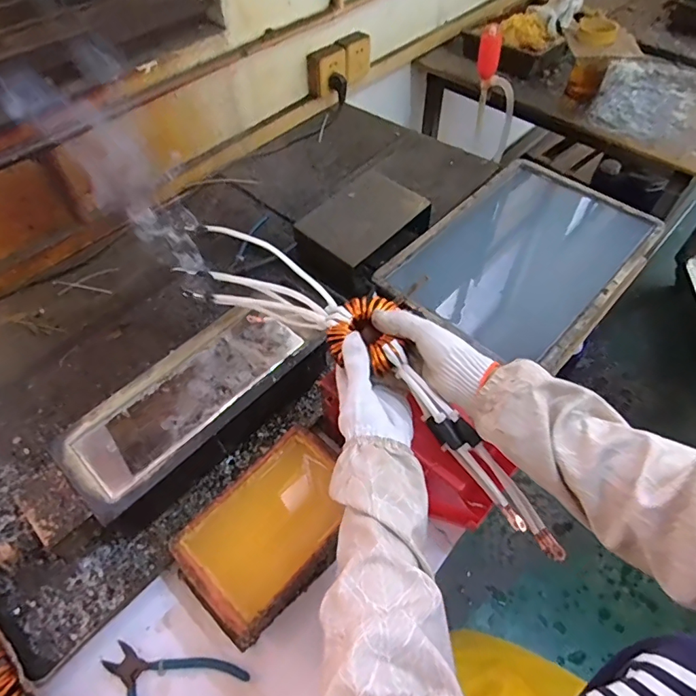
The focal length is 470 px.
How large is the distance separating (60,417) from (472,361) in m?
0.582

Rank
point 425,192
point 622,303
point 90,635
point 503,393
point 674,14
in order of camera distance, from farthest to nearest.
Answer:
1. point 622,303
2. point 674,14
3. point 425,192
4. point 90,635
5. point 503,393

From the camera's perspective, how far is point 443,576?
125.4cm

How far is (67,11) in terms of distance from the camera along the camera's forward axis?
27.58 inches

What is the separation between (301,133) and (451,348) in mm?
838

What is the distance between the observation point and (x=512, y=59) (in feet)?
4.011

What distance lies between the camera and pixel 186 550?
0.505 m

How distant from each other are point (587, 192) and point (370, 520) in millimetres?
740

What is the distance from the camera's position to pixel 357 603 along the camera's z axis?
13.52 inches

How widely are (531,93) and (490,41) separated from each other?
0.178 meters

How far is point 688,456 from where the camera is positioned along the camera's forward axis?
39.0 cm

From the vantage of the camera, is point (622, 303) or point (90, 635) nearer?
point (90, 635)

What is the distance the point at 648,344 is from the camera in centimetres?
155.6

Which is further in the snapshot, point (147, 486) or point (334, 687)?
point (147, 486)

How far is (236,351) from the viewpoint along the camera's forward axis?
63.6cm

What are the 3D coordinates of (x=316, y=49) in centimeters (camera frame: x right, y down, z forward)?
(-7.2, -67.8, 106.7)

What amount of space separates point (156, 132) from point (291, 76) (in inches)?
14.36

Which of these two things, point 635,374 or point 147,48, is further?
point 635,374

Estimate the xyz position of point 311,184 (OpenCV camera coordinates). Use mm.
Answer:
(-78, -350, 1003)

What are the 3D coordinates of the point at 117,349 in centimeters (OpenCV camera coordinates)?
(-36.4, 0.2, 73.9)

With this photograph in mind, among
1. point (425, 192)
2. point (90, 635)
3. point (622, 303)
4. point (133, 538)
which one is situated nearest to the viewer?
point (90, 635)

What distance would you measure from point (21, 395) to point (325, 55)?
942 millimetres

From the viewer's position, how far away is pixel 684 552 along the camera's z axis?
347mm
